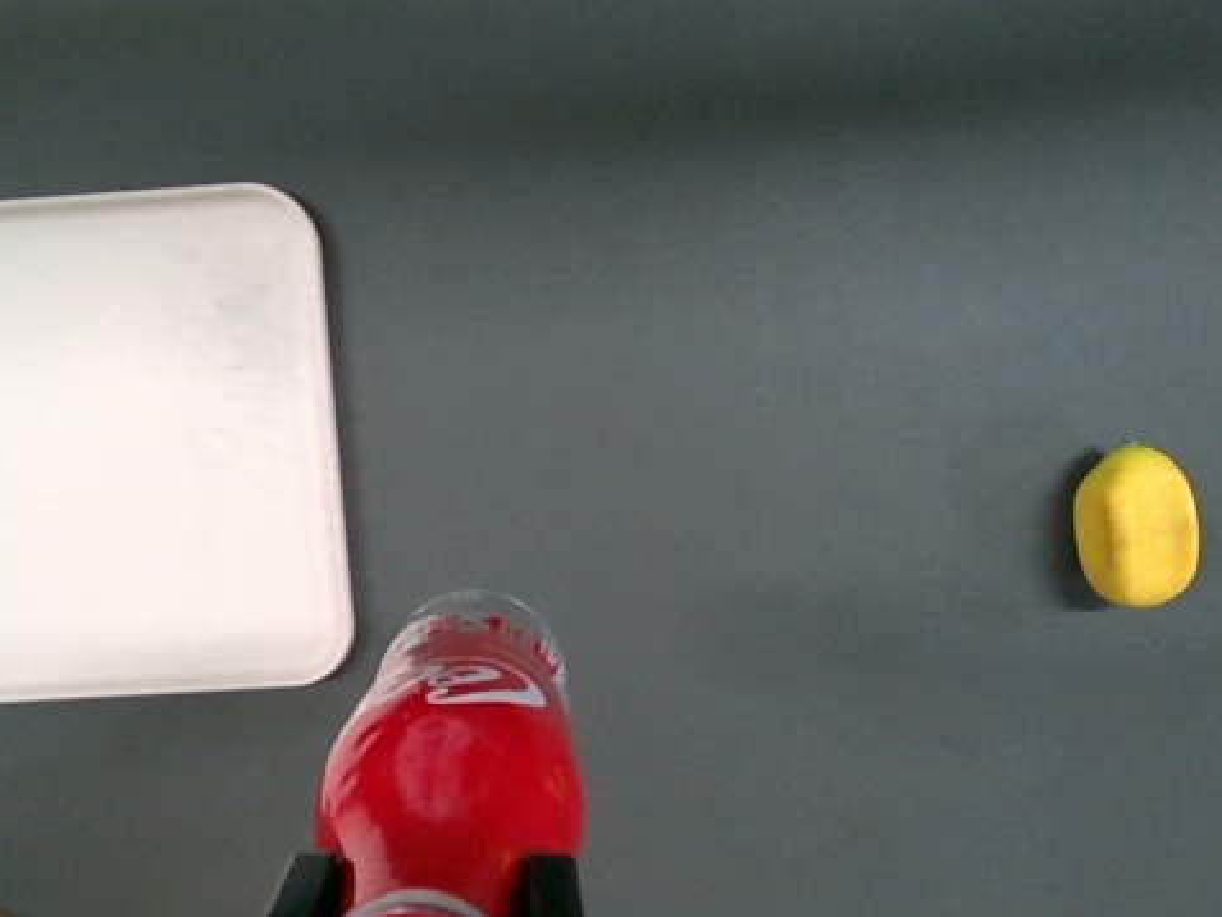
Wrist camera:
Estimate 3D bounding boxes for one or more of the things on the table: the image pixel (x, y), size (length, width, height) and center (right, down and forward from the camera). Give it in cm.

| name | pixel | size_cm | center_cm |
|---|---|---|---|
| yellow lemon | [1136, 536] | [8.4, 5.1, 4.4] | [26.9, 3.7, 55.9] |

